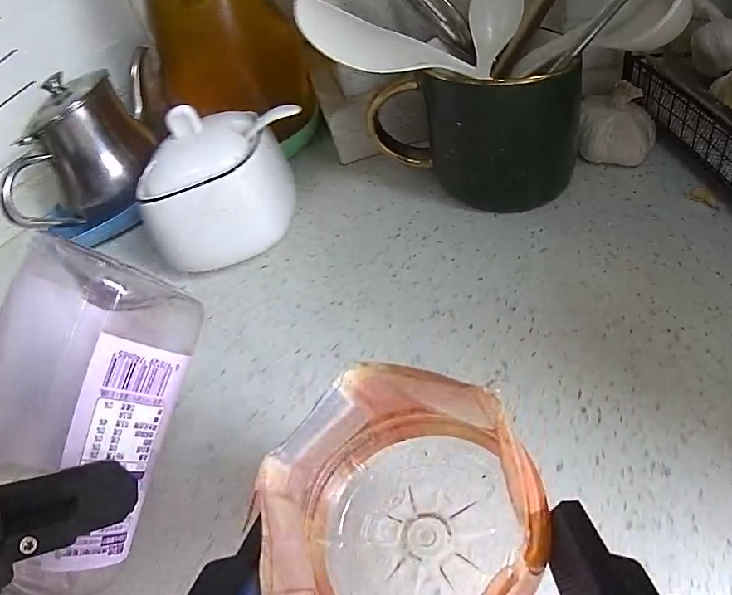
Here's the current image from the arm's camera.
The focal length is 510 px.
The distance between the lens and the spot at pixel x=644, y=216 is 243mm.
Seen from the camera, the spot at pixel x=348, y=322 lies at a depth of 242mm.
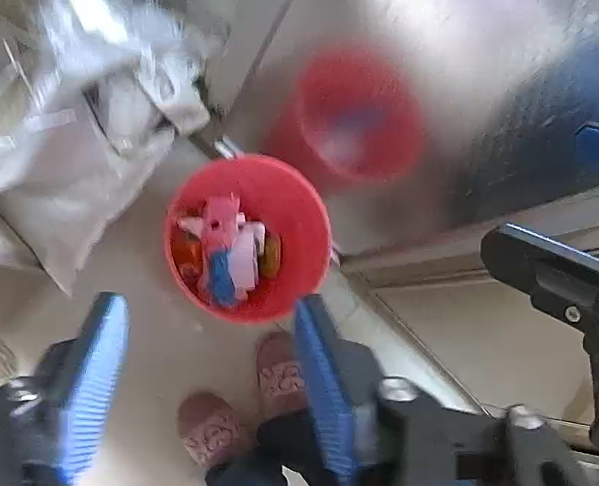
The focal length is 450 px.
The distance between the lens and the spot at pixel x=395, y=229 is 587mm.
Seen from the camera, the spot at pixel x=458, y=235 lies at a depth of 497mm.
